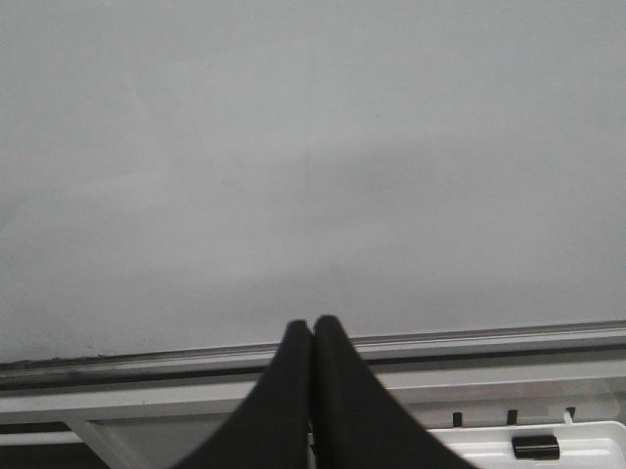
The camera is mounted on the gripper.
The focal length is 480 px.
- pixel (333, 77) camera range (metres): 0.198
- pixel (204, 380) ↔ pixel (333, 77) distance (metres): 0.258
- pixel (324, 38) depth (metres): 0.188
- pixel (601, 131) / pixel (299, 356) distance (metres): 0.179
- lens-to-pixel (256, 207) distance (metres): 0.242
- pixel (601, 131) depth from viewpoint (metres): 0.205
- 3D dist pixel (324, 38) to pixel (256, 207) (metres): 0.090
